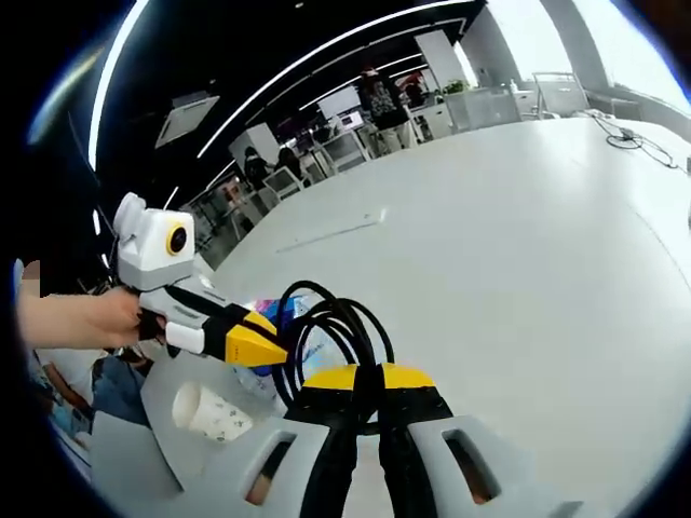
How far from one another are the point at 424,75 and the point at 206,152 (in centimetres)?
552.3

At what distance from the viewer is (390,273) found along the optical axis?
11.74 inches

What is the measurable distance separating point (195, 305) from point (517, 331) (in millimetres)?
281

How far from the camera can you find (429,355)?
0.185m

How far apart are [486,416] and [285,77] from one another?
5763 mm

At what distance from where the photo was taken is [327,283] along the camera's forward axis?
345mm

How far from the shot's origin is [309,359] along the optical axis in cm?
21.3

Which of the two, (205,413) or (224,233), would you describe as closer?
(205,413)

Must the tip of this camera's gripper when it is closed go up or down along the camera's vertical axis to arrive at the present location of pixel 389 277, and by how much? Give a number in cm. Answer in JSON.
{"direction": "up", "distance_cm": 3.9}

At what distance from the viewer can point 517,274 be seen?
199 mm

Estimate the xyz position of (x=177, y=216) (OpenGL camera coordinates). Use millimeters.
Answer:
(-156, 41, -140)

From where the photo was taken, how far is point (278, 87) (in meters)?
3.714

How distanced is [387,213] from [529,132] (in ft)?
1.920

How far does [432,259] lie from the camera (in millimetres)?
280

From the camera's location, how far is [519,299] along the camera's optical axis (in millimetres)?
178

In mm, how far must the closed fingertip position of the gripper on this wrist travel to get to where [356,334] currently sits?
21

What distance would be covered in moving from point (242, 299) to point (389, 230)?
34.7cm

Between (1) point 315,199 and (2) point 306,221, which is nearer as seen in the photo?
(2) point 306,221

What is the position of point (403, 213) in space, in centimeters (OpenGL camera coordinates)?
(7.4, 9.6, -41.2)

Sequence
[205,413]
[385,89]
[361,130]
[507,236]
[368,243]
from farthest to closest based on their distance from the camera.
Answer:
[361,130]
[385,89]
[368,243]
[507,236]
[205,413]

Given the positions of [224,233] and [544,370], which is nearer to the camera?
[544,370]

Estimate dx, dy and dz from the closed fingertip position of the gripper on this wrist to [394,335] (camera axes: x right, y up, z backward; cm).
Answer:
(2.0, -1.5, -9.3)

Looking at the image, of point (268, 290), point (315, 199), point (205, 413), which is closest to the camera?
point (205, 413)

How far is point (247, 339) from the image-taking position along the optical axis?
13.7cm

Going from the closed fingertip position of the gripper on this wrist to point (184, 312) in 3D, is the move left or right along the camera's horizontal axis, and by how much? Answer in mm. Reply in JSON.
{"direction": "left", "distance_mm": 145}

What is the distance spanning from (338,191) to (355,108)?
2878 millimetres

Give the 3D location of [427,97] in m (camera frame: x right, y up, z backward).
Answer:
(1.522, 4.012, -4.215)
